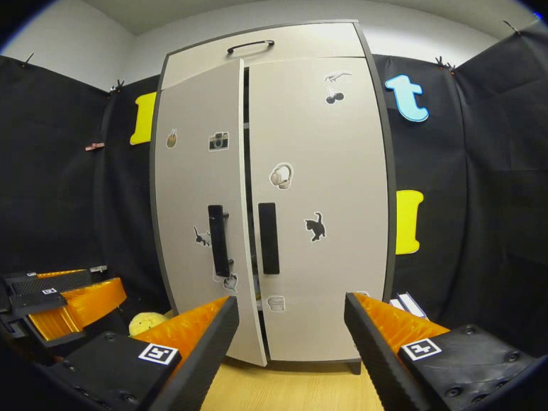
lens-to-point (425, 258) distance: 85.1 cm.
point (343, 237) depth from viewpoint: 40.6 cm.
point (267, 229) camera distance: 42.8 cm.
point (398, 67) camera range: 80.0 cm.
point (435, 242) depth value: 83.5 cm.
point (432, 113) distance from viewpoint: 78.3 cm.
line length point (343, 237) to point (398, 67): 104.2 cm.
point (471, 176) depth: 74.8 cm.
